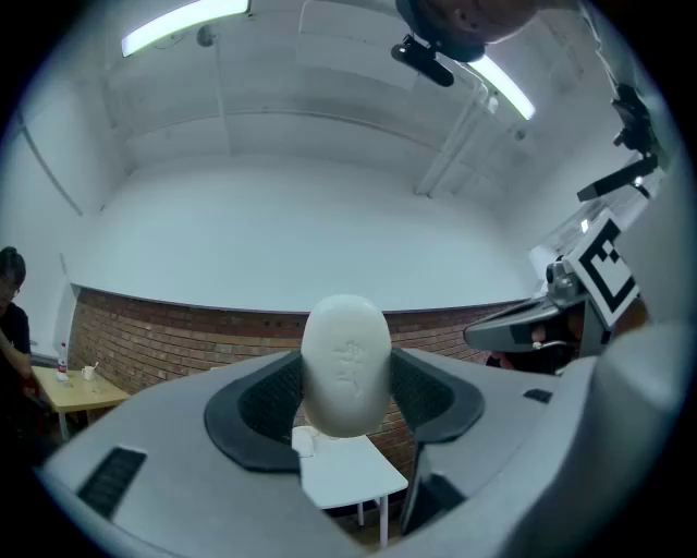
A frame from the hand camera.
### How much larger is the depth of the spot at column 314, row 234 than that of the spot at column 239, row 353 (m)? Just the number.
0.29

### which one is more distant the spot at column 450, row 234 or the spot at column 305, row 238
spot at column 450, row 234

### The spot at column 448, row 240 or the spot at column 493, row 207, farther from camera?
spot at column 493, row 207

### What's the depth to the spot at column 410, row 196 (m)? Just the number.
1.63

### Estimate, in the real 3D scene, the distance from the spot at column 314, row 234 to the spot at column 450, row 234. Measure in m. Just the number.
1.42

